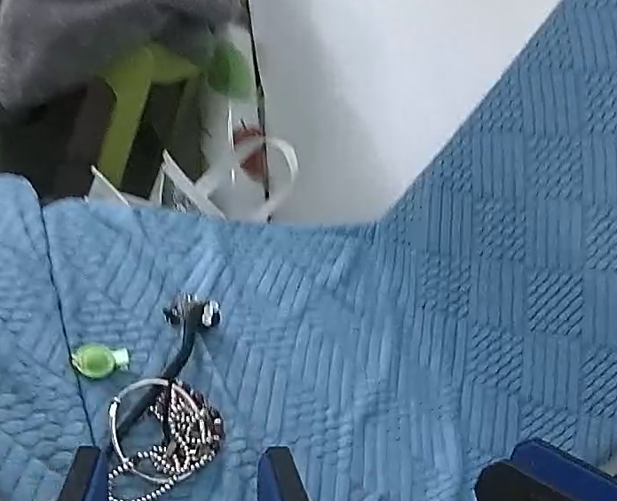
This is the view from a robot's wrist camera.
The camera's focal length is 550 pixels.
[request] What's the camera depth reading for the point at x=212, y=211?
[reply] 72.3 cm
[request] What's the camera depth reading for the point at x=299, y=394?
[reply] 40.5 cm
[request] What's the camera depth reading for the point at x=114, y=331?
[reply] 35.0 cm
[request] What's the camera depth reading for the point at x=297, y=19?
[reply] 83.9 cm
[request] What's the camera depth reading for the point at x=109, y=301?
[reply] 36.7 cm
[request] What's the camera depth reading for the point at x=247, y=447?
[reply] 33.3 cm
